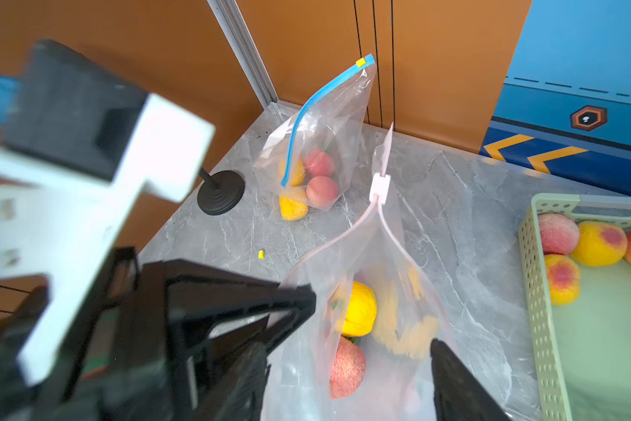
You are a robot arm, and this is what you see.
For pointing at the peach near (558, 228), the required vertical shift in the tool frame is down.
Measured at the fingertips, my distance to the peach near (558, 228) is 0.414 m.
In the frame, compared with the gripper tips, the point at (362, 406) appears lower.
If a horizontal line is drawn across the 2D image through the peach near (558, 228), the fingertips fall below it.
